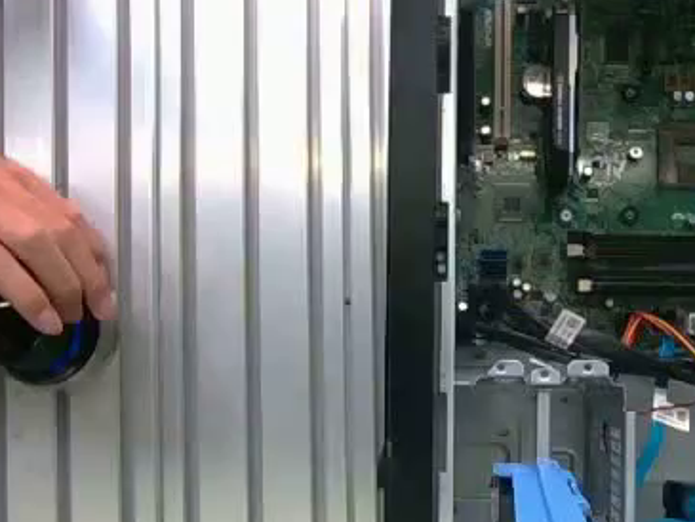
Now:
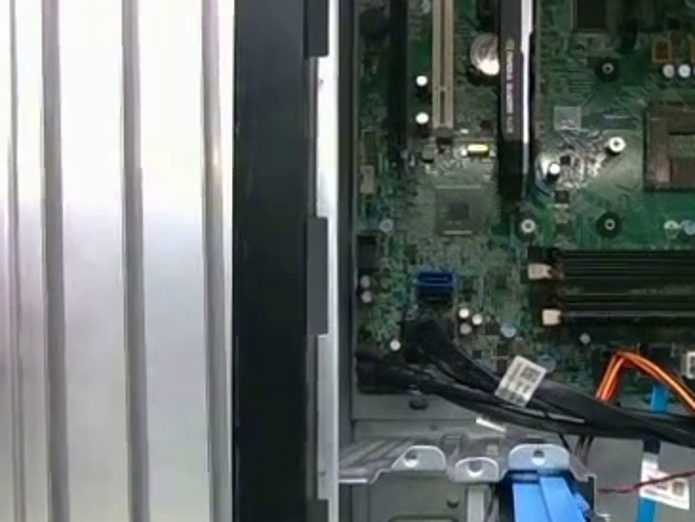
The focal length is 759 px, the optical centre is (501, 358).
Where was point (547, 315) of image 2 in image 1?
[582, 283]
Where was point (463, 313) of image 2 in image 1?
[515, 282]
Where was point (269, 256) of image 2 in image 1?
[412, 227]
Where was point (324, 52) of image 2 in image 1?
[447, 90]
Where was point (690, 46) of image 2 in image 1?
[694, 77]
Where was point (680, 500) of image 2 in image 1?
[682, 424]
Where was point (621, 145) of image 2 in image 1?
[639, 153]
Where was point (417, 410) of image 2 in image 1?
[478, 359]
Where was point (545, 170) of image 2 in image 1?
[580, 172]
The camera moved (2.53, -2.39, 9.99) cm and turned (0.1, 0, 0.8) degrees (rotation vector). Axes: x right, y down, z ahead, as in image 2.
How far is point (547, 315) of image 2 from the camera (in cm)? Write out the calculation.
In image 1: (582, 283)
Lens distortion: small
With the camera's turn undone = (582, 283) rotated by (-0.1, 0, -0.8) degrees = (581, 283)
Shift in x = 581 - 547 = 34 px
Pixels from centre = 581 - 501 = 80 px
Depth = (focal length * move right - pixels from centre * move ahead) / shift = (759 * 2.53 - 80 * 9.99) / 34 = (1920.27 - 799.2) / 34 = 1121.07 / 34 = 33.0 cm
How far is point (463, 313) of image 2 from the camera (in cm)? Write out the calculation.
In image 1: (515, 282)
Lens distortion: small
With the camera's turn undone = (515, 282) rotated by (-0.1, 0, -0.8) degrees = (514, 283)
Shift in x = 514 - 463 = 51 px
Pixels from centre = 514 - 501 = 13 px
Depth = (focal length * move right - pixels from centre * move ahead) / shift = (759 * 2.53 - 13 * 9.99) / 51 = (1920.27 - 129.87) / 51 = 1790.4 / 51 = 35.1 cm
